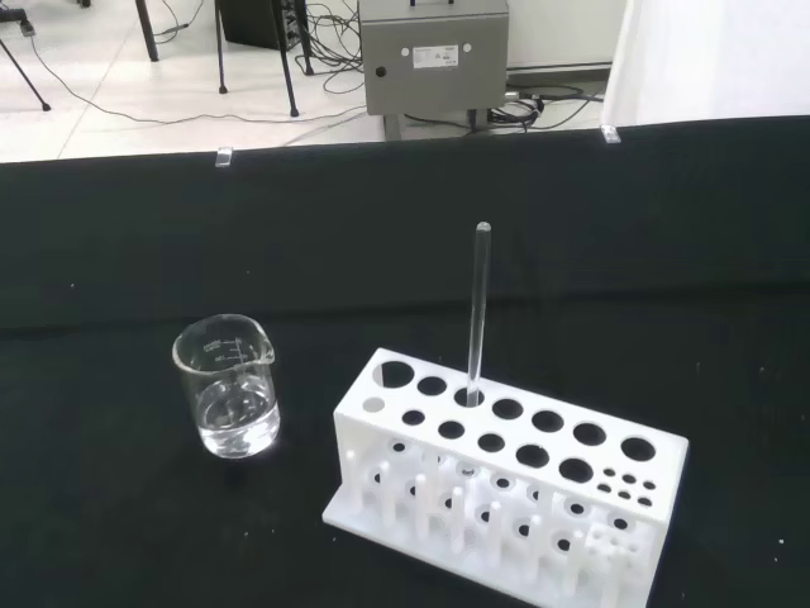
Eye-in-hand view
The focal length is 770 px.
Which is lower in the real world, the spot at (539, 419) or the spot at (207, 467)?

spot at (207, 467)

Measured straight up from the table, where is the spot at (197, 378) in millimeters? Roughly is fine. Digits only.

91

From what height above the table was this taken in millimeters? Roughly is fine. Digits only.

489

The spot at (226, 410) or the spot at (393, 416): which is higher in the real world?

spot at (393, 416)

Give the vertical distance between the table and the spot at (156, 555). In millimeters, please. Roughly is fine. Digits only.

0

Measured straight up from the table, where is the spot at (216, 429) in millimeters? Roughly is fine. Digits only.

34

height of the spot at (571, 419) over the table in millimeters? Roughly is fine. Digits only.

90

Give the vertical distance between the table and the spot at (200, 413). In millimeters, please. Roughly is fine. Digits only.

49

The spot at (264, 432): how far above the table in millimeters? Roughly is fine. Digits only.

18

